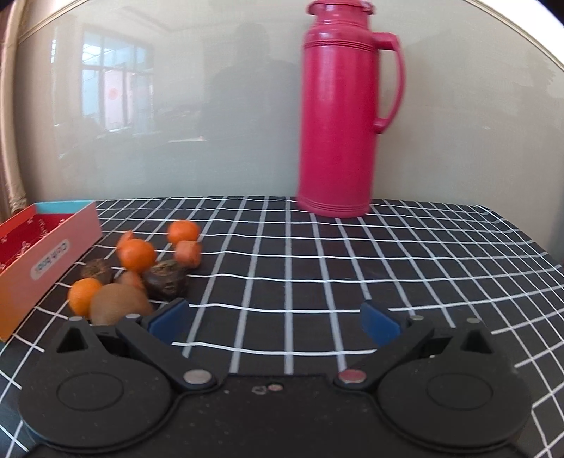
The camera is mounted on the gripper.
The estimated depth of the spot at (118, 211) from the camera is 429 millimeters.
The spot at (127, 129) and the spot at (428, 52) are 662 millimeters apart.
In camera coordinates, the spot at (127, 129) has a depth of 464 millimeters.
